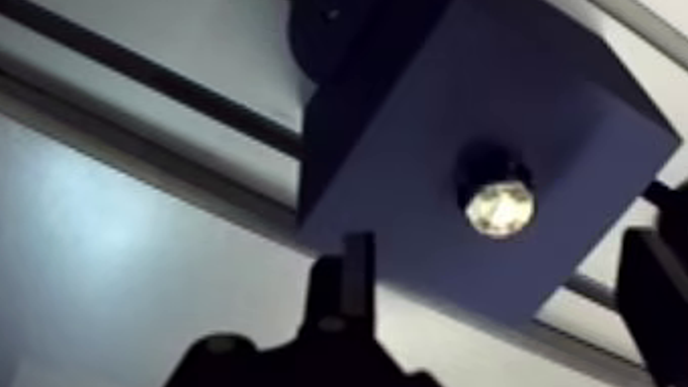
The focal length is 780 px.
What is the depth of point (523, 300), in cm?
21.6
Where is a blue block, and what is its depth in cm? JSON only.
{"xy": [442, 94], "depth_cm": 18.2}
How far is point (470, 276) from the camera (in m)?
0.210
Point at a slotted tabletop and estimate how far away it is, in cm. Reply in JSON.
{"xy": [77, 256], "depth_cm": 27.4}
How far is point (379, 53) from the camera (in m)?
0.203
